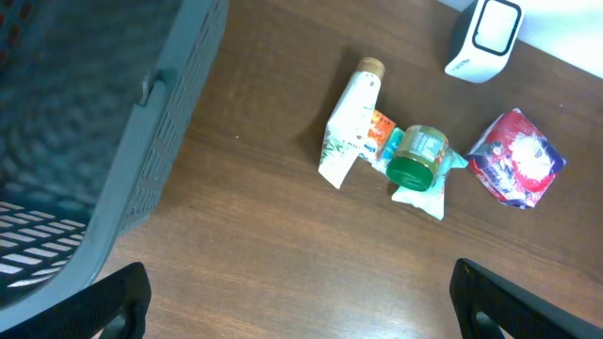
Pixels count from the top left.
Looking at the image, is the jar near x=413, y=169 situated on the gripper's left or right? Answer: right
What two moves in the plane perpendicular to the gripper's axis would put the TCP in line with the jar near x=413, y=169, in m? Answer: right: 0.157; down: 0.118
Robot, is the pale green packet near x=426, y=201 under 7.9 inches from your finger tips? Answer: No.
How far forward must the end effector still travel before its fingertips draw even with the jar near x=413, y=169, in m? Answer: 0.321
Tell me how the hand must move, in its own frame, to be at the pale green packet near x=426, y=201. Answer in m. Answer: right: 0.195; down: 0.184; forward: 0.341
